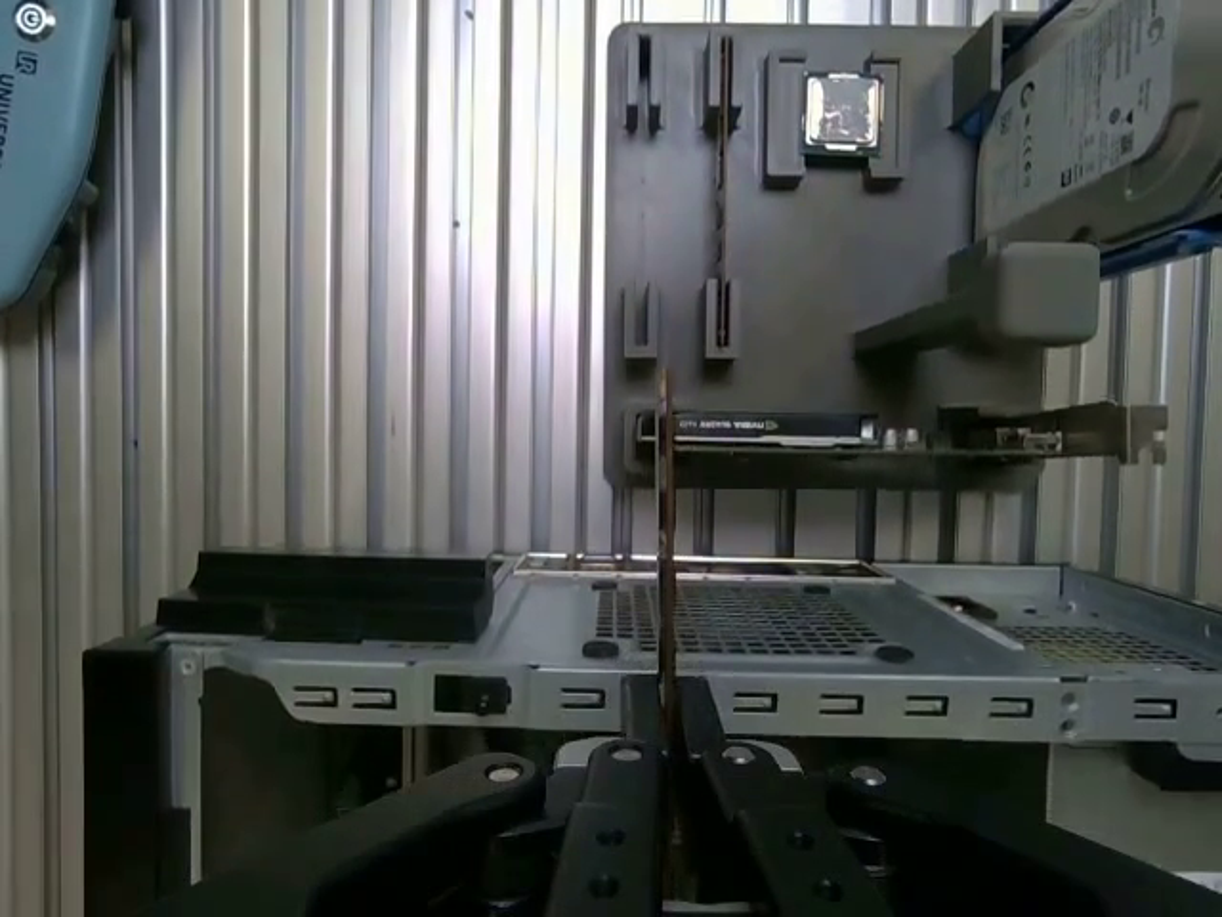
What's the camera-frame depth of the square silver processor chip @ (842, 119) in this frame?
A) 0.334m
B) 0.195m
A
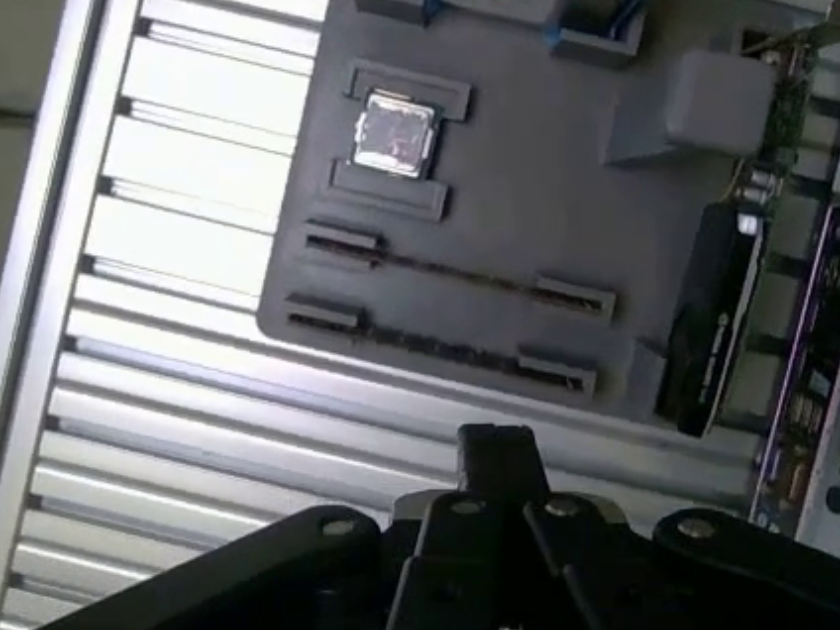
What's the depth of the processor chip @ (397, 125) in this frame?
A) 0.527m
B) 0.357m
B
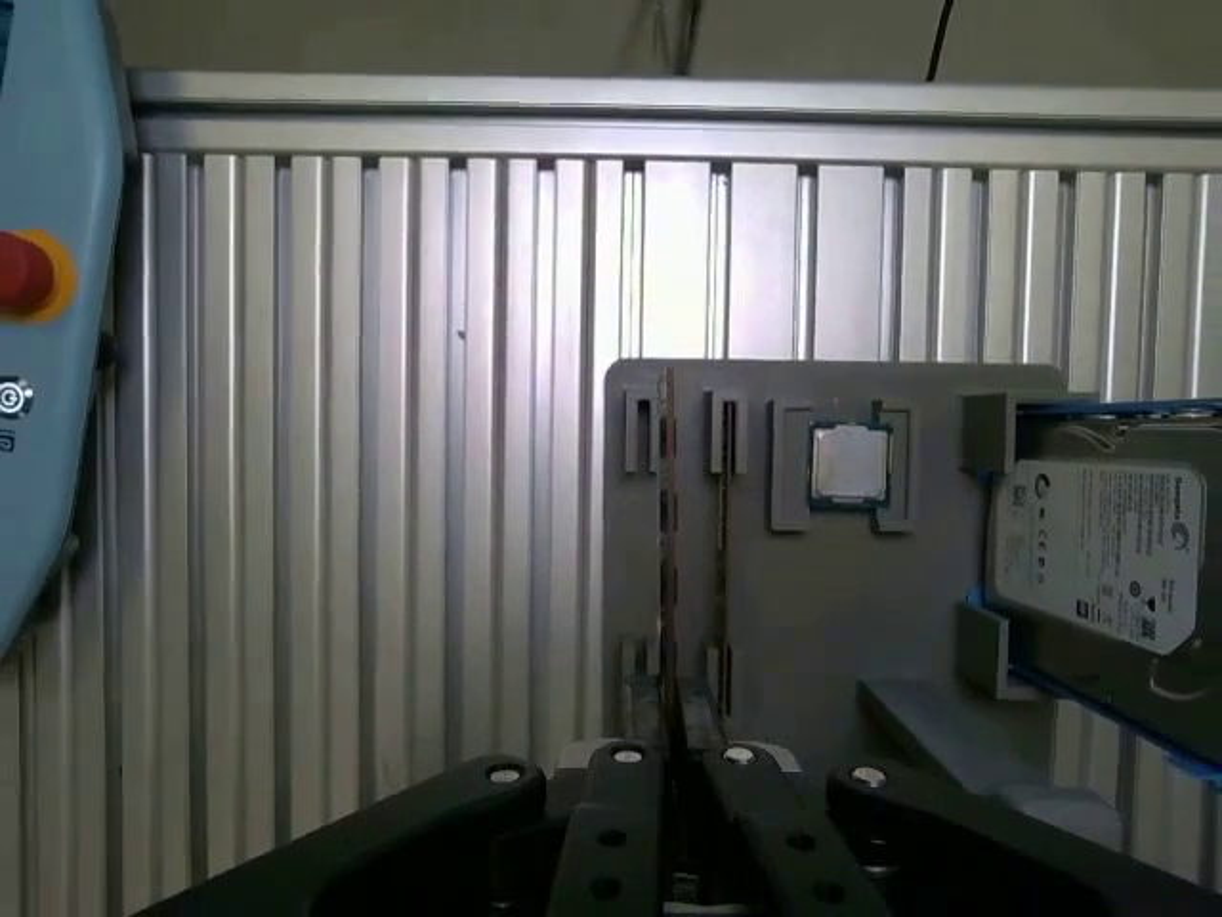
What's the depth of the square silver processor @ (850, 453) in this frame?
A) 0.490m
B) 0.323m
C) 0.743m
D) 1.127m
B
